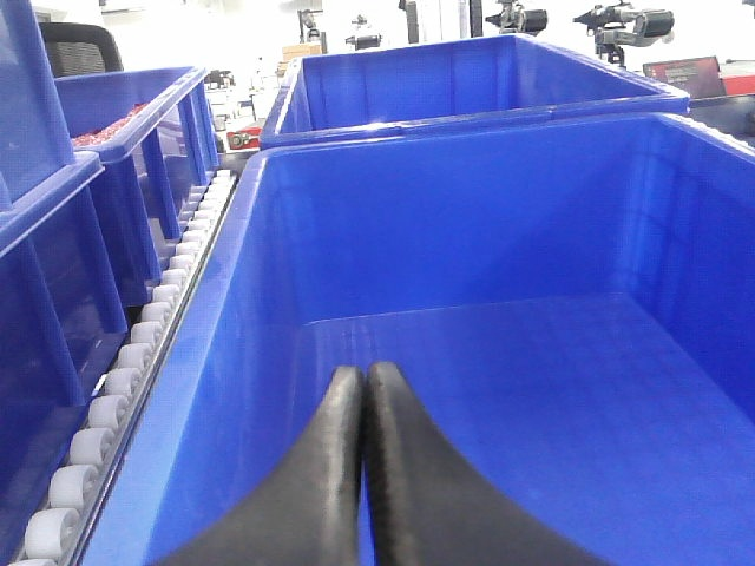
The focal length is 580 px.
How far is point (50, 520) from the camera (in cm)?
36.0
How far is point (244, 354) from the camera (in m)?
0.29
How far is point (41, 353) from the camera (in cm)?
41.2
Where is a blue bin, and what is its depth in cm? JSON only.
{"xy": [512, 79], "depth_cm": 90.1}
